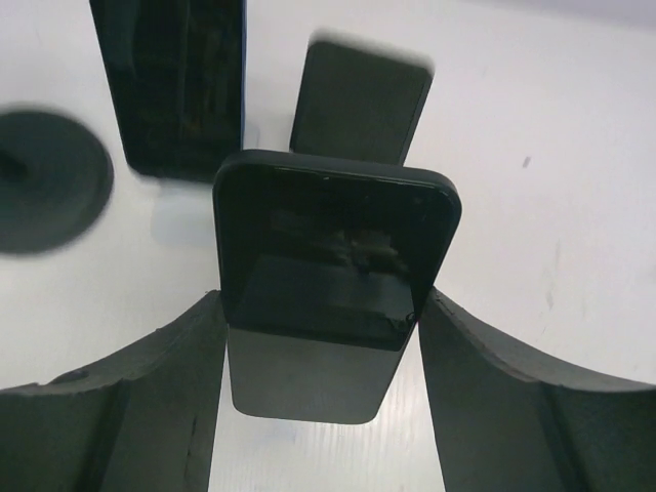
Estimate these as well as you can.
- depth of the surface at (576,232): 33.8 cm.
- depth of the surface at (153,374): 8.1 cm.
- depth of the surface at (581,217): 34.2 cm.
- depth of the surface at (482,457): 8.8 cm.
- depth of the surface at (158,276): 28.6 cm.
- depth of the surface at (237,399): 18.4 cm.
